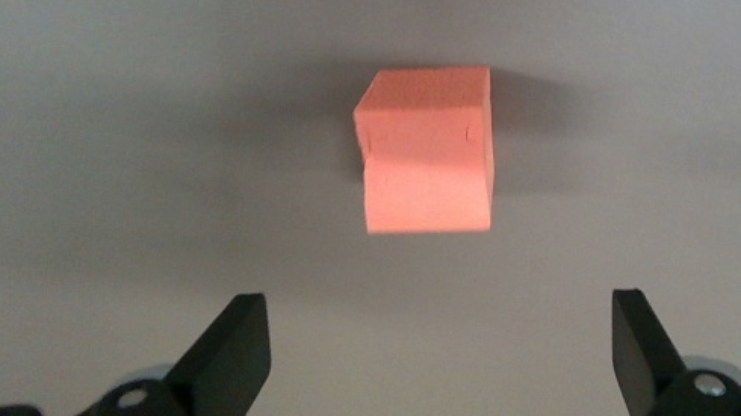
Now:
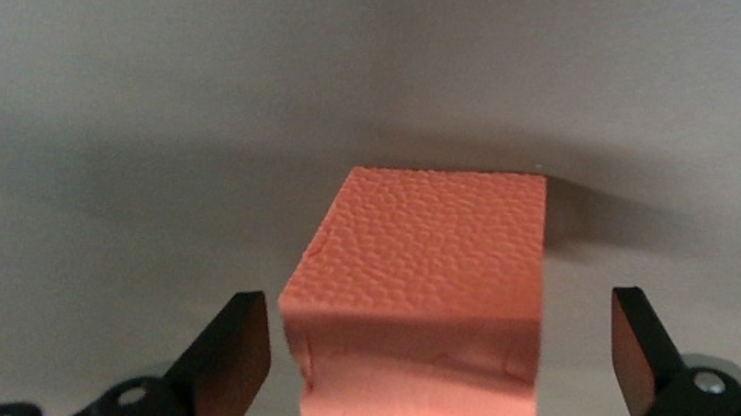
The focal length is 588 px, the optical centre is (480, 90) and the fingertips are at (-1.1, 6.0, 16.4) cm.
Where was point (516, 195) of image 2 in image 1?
[472, 73]
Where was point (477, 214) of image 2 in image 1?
[450, 81]
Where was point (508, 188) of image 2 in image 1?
[468, 71]
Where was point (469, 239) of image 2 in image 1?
[446, 89]
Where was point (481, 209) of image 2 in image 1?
[452, 79]
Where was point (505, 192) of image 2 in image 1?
[466, 73]
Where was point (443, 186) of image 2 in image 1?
[431, 73]
